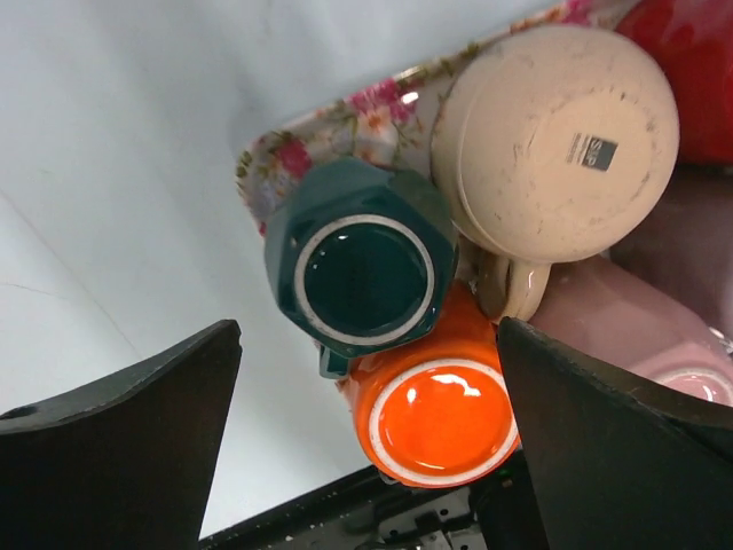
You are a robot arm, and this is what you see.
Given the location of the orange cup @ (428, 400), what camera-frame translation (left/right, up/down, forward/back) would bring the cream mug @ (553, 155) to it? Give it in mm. left by 41, then down by 98, then forward by 37
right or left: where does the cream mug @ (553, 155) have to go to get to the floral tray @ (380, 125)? left
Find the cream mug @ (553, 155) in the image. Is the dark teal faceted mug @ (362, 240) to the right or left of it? left
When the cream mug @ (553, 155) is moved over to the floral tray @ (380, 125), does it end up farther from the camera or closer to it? farther
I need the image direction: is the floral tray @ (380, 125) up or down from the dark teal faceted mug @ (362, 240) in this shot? up
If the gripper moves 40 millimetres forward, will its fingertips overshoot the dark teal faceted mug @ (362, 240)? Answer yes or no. Yes
